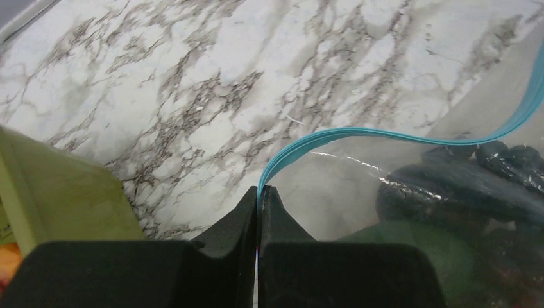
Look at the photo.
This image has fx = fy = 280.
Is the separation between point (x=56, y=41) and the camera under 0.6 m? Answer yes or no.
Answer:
Yes
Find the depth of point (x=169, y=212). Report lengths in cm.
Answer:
32.4 cm
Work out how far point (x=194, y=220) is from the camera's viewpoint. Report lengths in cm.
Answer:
31.7 cm
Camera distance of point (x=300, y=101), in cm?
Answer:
33.3 cm
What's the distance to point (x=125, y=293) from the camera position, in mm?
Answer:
29 mm
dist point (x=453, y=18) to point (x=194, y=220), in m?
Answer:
0.389 m
